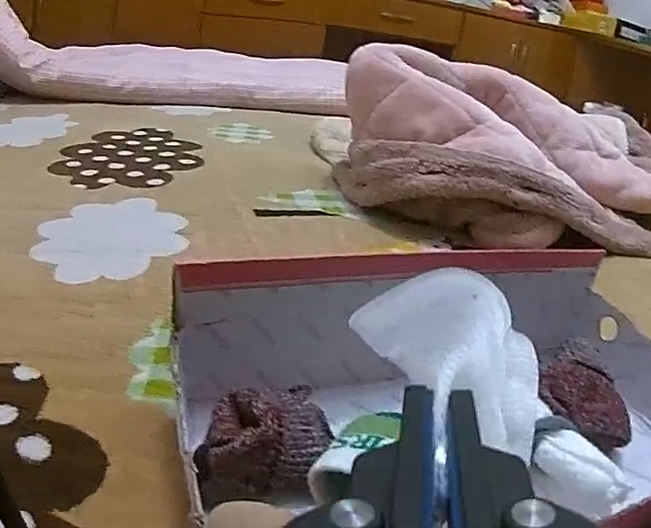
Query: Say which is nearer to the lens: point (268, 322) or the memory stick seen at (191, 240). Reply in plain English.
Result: I don't see any memory stick in this image.
Query: camera to point (485, 139) distance pls
Reply in plain English.
Result: About 545 millimeters.
Query: Locate a pink blanket with one point.
Result: (505, 176)
